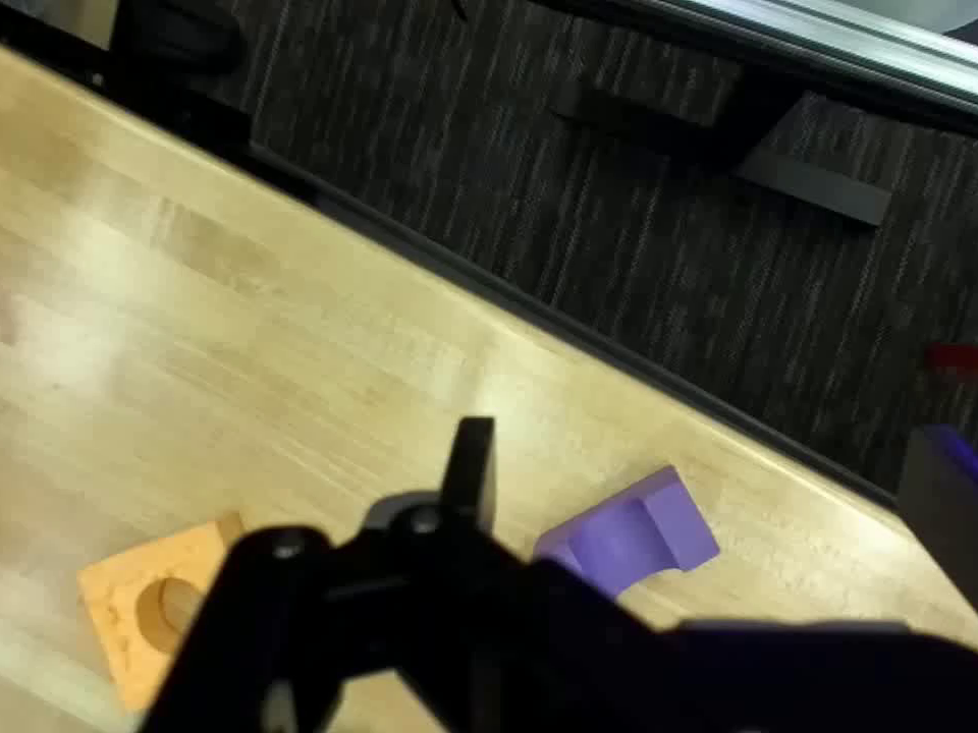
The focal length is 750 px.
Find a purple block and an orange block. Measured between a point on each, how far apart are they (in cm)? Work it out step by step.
Purple block: pixel (640, 536), depth ≈ 34.1 cm
Orange block: pixel (128, 581), depth ≈ 36.1 cm
Offset across the image ≈ 24.6 cm
Depth offset = 36.1 - 34.1 = 2.0 cm
Total distance = sqrt(offset across the image^2 + depth offset^2) = sqrt(24.6^2 + 2.0^2) = 24.7 cm
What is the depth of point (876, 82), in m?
0.43
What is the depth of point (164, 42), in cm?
120.7
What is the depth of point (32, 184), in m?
0.38
